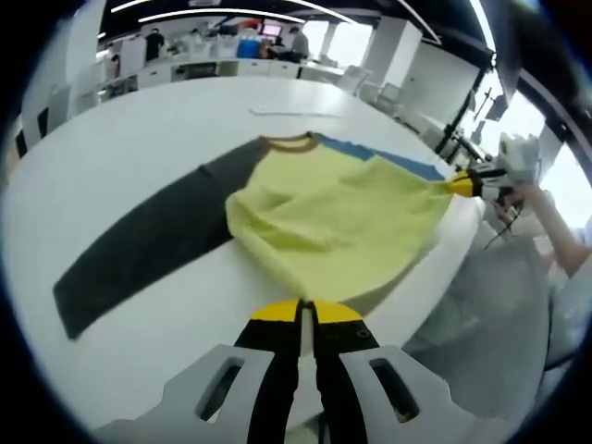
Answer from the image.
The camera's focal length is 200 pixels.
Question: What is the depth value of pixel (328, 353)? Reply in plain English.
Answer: The z-distance from the camera to pixel (328, 353) is 0.062 m.

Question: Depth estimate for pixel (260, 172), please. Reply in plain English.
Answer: Looking through the camera, pixel (260, 172) is about 0.303 m away.

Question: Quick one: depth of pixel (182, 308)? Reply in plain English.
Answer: Seen from the camera, pixel (182, 308) lies at a depth of 0.149 m.

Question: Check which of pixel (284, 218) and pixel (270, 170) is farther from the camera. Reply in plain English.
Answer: Comparing pixel (284, 218) with pixel (270, 170), the object at greater depth is pixel (270, 170).

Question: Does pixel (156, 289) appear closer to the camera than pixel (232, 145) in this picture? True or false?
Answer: True.

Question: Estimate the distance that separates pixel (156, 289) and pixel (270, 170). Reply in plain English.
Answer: The estimated distance from pixel (270, 170) to pixel (156, 289) is 0.242 m.

